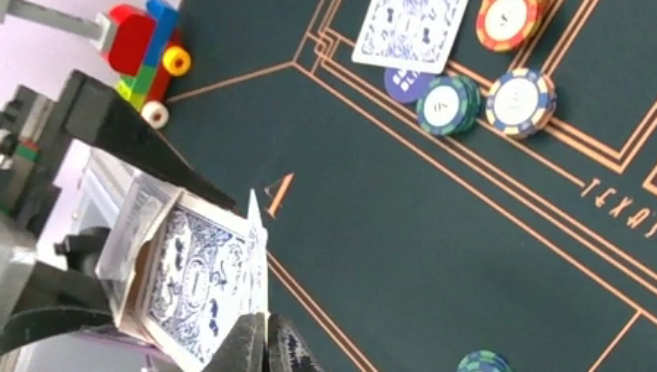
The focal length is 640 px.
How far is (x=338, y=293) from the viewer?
50.2cm

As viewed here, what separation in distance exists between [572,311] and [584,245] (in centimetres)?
3.9

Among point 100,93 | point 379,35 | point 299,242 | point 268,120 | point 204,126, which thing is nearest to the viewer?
point 100,93

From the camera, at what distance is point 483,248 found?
425mm

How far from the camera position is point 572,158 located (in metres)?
0.39

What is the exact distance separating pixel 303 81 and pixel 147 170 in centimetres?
30.6

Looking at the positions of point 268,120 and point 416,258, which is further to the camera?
point 268,120

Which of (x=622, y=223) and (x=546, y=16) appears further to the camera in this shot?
(x=546, y=16)

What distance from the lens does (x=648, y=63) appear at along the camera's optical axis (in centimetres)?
37.4

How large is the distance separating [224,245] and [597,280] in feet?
0.79

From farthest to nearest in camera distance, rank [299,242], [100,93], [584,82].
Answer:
[299,242], [584,82], [100,93]

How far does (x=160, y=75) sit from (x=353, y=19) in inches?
9.89

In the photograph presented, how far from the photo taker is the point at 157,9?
2.159ft

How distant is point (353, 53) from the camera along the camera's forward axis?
52.4 cm

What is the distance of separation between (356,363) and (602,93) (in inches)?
9.89

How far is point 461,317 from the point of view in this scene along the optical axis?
42.7cm

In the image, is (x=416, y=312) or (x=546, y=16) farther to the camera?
(x=416, y=312)

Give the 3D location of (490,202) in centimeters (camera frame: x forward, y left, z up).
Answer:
(42.6, -10.5, -1.2)

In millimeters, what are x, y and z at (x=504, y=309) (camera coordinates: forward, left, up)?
(409, -111, -79)

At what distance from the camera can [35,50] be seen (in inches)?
27.85

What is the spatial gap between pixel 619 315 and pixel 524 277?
5.9 cm

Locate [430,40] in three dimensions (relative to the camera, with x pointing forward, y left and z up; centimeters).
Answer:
(47.0, -7.1, 10.2)

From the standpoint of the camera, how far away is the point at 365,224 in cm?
49.4
